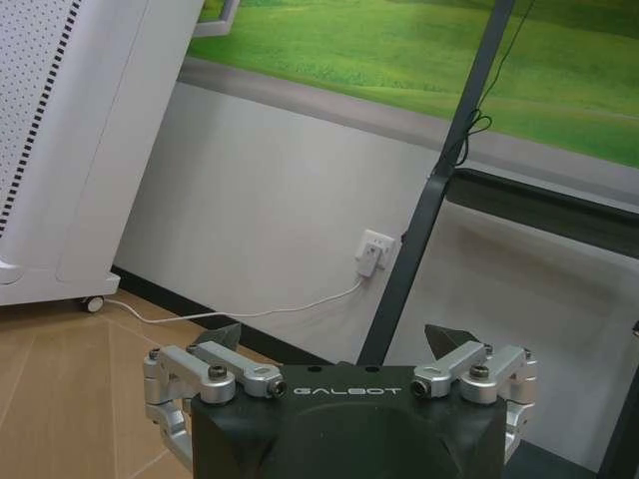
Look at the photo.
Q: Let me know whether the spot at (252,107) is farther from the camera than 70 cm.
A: yes
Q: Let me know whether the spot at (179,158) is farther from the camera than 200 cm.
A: no
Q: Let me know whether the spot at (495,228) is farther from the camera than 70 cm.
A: yes
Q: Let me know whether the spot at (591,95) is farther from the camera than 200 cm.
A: no
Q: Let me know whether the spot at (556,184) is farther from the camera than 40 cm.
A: yes
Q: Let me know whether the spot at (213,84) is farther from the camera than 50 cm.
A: yes
